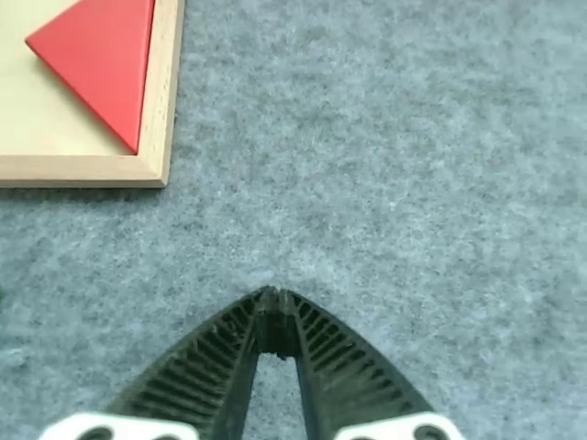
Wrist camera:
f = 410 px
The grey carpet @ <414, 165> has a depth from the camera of 161 mm.
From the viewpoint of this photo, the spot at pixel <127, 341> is 142 mm away.
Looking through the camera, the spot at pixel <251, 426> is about 136 mm away.
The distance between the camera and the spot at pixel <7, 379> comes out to 139 mm.
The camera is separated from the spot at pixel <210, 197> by 157 mm.
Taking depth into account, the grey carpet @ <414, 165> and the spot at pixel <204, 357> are 107 mm apart.
